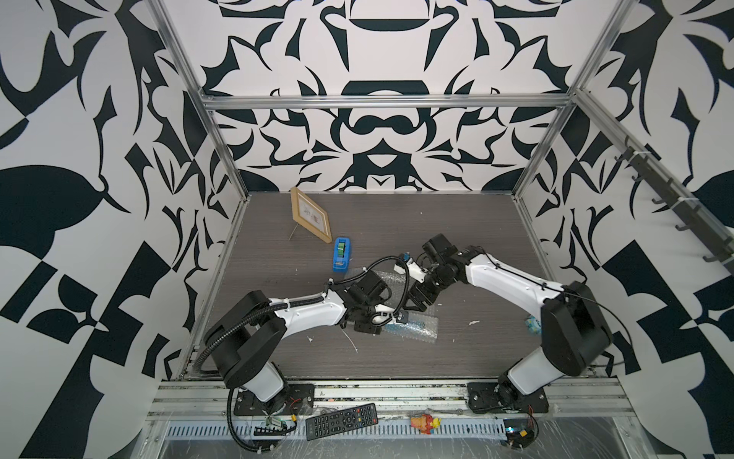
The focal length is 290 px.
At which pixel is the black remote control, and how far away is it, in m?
(351, 418), 0.717 m
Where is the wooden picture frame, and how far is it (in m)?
(307, 213), 1.022 m
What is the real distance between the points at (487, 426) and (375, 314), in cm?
39.0
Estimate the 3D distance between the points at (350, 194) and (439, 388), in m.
0.789
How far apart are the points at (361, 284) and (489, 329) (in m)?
0.451
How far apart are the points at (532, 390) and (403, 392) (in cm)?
31.3
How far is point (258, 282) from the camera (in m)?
0.974
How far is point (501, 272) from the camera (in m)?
0.567
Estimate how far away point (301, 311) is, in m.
0.517
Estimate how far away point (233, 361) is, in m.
0.438
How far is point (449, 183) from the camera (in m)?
1.231
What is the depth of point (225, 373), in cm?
43.4
